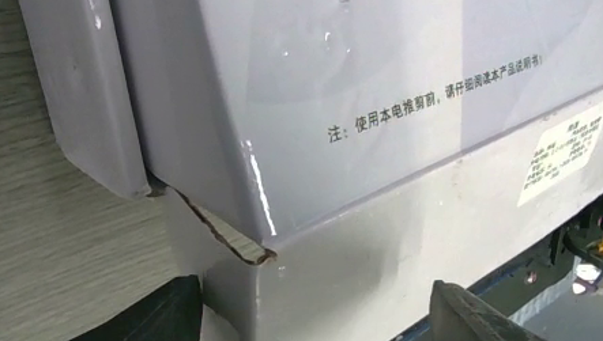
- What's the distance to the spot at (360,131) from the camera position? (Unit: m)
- The depth is 0.131 metres.
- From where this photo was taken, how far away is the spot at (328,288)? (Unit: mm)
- That's 137 millimetres.
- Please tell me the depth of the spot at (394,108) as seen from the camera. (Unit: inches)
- Looks like 5.4 inches.
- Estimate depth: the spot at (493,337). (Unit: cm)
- The spot at (493,337) sits about 9.5 centimetres away.
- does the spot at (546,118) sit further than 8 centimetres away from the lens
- yes
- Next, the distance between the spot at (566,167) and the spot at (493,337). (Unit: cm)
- Estimated: 12.1 centimetres.
